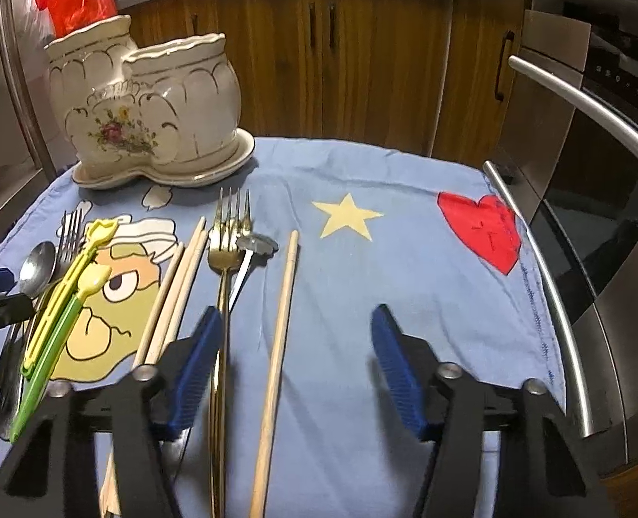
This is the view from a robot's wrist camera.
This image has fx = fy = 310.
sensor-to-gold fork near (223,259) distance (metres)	0.179
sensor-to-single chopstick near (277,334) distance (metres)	0.147
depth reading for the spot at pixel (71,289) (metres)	0.153
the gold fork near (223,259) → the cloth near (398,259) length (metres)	0.106
